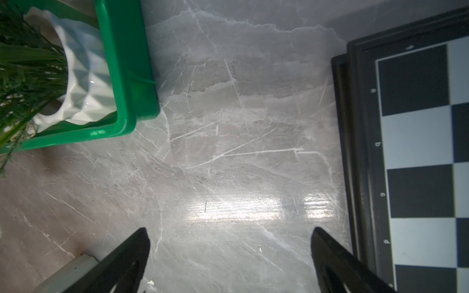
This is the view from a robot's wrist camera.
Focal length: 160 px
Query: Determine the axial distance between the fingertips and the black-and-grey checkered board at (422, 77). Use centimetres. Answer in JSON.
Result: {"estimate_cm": 5.0}
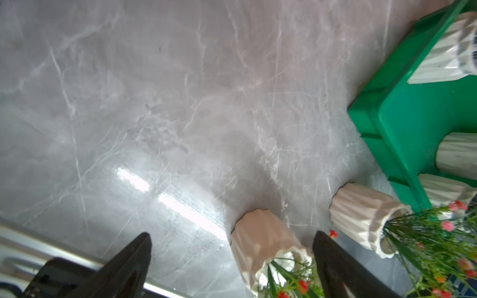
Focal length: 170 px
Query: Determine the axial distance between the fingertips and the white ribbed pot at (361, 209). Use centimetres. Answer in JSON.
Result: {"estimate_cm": 13.3}
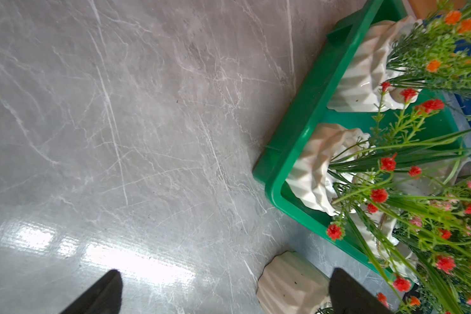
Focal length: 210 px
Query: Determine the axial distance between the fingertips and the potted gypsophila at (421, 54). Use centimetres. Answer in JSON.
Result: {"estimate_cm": 12.9}
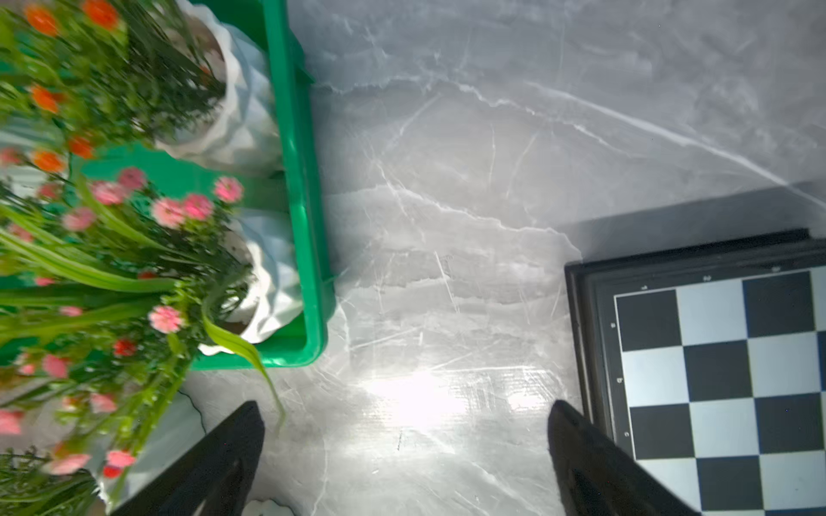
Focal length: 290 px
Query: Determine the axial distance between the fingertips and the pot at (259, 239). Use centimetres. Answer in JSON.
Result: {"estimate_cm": 10.4}
